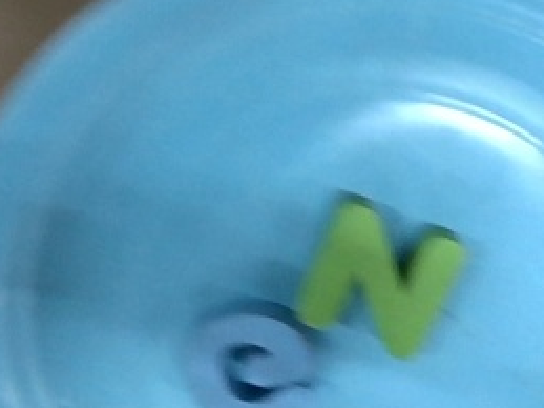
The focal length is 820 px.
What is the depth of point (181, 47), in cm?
16.8
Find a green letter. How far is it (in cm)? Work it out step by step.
Pixel: (358, 257)
Edges: (317, 256), (441, 302)
Apparent size = √((441 - 317)² + (302 - 256)²) = 132 px
Actual size ≈ 3.0 cm
Distance from the camera = focal length × actual size / apparent size = 820 × 3.0 / 132 = 18.6 cm
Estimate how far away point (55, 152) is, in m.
0.174
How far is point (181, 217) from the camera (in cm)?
18.7
